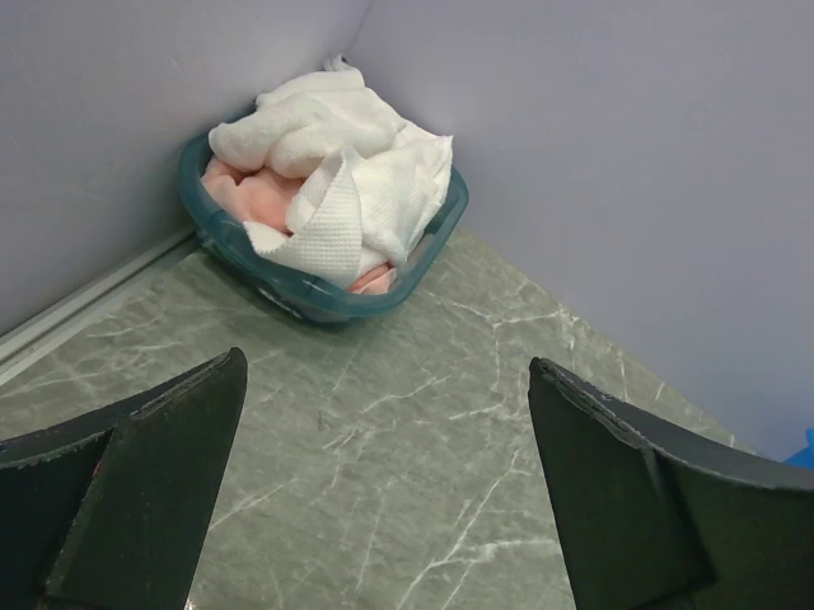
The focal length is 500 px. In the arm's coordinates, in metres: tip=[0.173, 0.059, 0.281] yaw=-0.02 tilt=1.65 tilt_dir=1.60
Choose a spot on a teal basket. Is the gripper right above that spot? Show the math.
Teal basket: at (312, 299)
Spot straight below the gripper: (184, 589)
Gap right in the picture: about 0.024 m
Gap up in the picture: about 0.213 m
Picture right, in the arm's axes = (cos(yaw), sin(yaw)) = (cos(-0.02), sin(-0.02)) = (1.000, -0.020)
Picture up, in the arm's axes = (-sin(yaw), cos(yaw)) = (0.020, 1.000)
Move = gap right * picture right + gap up * picture up = 0.024 * (1.000, -0.020) + 0.213 * (0.020, 1.000) = (0.028, 0.213) m
New position = tip + move = (0.173, 0.059) + (0.028, 0.213) = (0.201, 0.272) m
Length of the move = sqrt(0.028^2 + 0.213^2) = 0.215 m
Lined up (within 0.02 m)? 0.215 >= 0.02, so no
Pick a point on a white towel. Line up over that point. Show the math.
White towel: at (377, 170)
Spot straight below the gripper: (184, 589)
Gap right in the picture: about 0.050 m
Gap up in the picture: about 0.376 m
Picture right, in the arm's axes = (cos(yaw), sin(yaw)) = (cos(-0.02), sin(-0.02)) = (1.000, -0.020)
Picture up, in the arm's axes = (-sin(yaw), cos(yaw)) = (0.020, 1.000)
Move = gap right * picture right + gap up * picture up = 0.050 * (1.000, -0.020) + 0.376 * (0.020, 1.000) = (0.058, 0.375) m
New position = tip + move = (0.173, 0.059) + (0.058, 0.375) = (0.231, 0.434) m
Length of the move = sqrt(0.058^2 + 0.375^2) = 0.379 m
Lined up already (within 0.02 m)? 0.379 >= 0.02, so no
